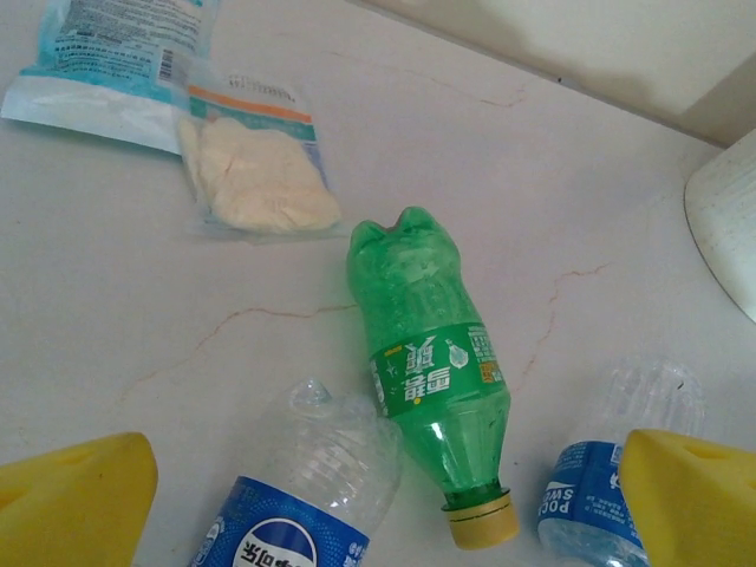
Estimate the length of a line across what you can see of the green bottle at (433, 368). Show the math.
Physical size ≈ 15.2 cm
Opposite edges: (384, 228), (496, 543)
Apparent size = √((496 − 384)² + (543 − 228)²) = 334 px
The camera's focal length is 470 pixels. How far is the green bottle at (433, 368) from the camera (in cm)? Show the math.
Depth = focal length × physical size / apparent size = 470 × 15.2 / 334 = 21.4 cm
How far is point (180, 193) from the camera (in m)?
0.250
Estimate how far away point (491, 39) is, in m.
0.473
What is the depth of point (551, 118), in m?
0.439
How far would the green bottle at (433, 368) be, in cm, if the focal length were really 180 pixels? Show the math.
Depth = focal length × physical size / apparent size = 180 × 15.2 / 334 = 8.2 cm
